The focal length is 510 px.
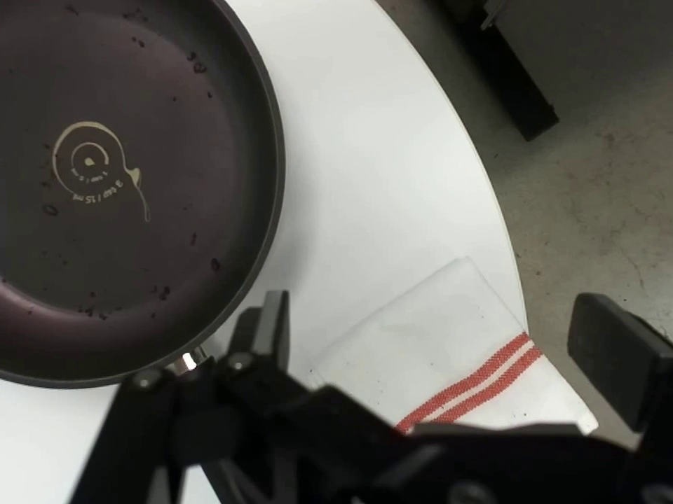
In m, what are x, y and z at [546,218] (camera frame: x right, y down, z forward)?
(0.476, -0.076, 1.172)

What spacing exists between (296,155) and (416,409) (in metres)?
0.219

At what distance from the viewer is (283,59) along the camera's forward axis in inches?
15.44

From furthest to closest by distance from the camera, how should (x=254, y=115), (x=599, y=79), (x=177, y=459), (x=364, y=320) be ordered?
(x=599, y=79), (x=364, y=320), (x=254, y=115), (x=177, y=459)

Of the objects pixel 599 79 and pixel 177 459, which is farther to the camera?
pixel 599 79

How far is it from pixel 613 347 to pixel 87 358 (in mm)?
369

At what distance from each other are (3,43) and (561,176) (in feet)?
3.526

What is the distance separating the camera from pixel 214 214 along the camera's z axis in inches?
15.85

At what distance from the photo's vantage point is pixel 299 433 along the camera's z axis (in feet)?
0.295

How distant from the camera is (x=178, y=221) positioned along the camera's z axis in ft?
1.329

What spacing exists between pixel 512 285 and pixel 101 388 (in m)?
0.340

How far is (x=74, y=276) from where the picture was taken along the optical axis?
411 millimetres

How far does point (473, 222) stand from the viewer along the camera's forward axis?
0.398m

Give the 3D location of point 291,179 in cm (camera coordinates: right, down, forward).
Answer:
(-3.5, -5.7, 40.2)

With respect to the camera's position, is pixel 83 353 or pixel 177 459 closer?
pixel 177 459

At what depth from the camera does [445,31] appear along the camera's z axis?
1113mm

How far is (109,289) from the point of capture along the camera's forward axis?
412mm
